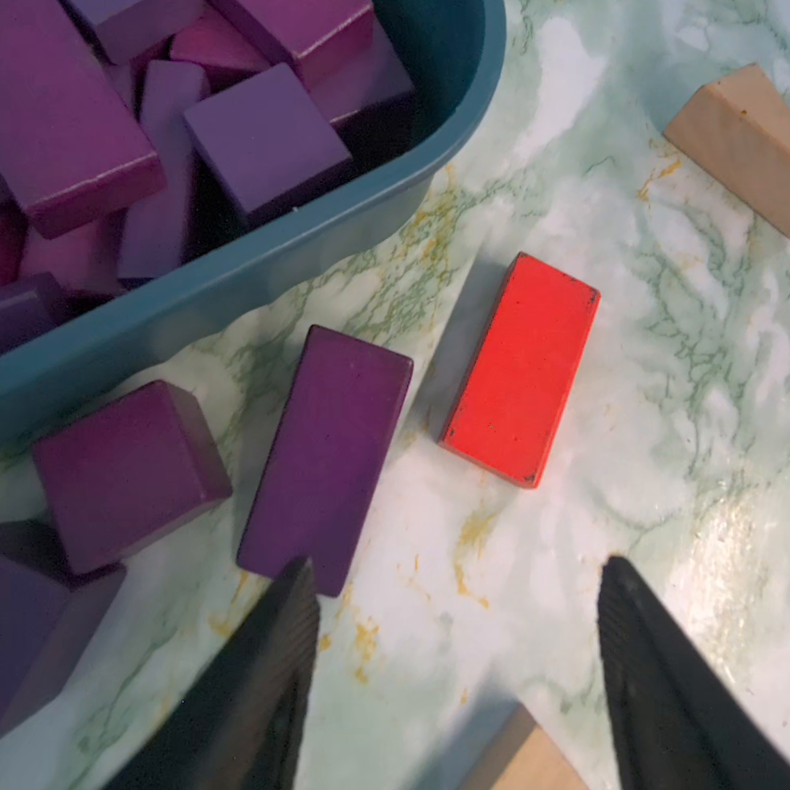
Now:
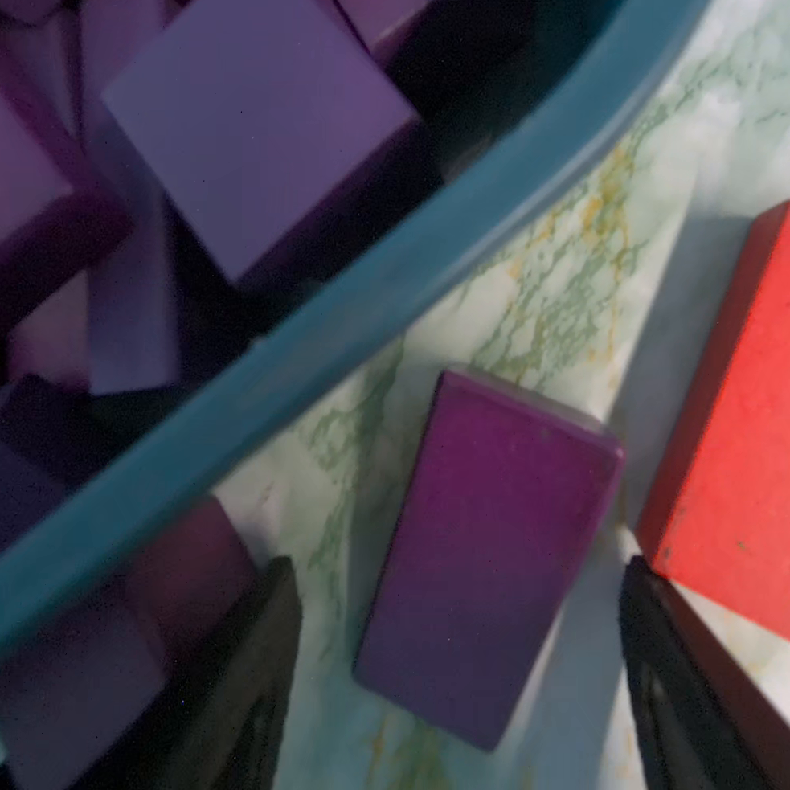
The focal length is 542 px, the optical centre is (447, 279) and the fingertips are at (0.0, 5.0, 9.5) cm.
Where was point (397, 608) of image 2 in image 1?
[281, 469]
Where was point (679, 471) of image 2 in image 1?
[462, 389]
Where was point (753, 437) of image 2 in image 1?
[499, 367]
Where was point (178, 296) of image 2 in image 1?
[188, 228]
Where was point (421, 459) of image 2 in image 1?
[298, 372]
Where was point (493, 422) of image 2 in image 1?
[342, 349]
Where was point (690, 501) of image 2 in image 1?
[465, 403]
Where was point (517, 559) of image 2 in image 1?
[361, 426]
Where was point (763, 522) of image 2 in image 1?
[501, 415]
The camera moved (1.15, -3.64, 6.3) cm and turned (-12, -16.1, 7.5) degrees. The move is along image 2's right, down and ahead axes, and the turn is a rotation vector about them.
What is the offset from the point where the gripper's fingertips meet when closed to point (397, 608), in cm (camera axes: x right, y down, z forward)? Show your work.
Match in image 1: (281, 469)
Lens distortion: small
Without the rotation = (281, 469) rotated by (12, 16.1, -7.5) degrees = (459, 352)
Disparity in y = 352 - 608 = -256 px
Pixels from centre = 352 - 279 = 73 px
Depth = (focal length * move down - pixels from centre * move ahead) / disparity = (542 * (-3.64) - 73 * 6.3) / (-256) = (-1972.88 - 459.9) / (-256) = -2432.78 / (-256) = 9.5 cm
Right of the camera ~ -0.9 cm
Down from the camera ~ 5.4 cm
Offset = (right, down, depth) - fingertips = (-0.9, 5.4, 9.5) - (0.0, 5.0, 9.5) = (-0.9, 0.4, 0.0) cm
Between the fingers? yes
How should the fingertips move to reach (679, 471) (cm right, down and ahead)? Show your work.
Match in image 1: (462, 389)
Lens distortion: small
Without the rotation = (462, 389) rotated by (12, 16.1, -7.5) degrees = (625, 263)
Disparity in y = 263 - 471 = -208 px
Pixels from centre = 263 - 279 = -16 px
Depth = (focal length * move down - pixels from centre * move ahead) / disparity = (542 * (-3.64) - (-16) * 6.3) / (-208) = (-1972.88 - (-100.8)) / (-208) = -1872.08 / (-208) = 9.0 cm
Right of the camera ~ 3.9 cm
Down from the camera ~ 3.0 cm
Offset = (right, down, depth) - fingertips = (3.9, 3.0, 9.0) - (0.0, 5.0, 9.5) = (3.9, -2.0, -0.5) cm
Between the fingers? no
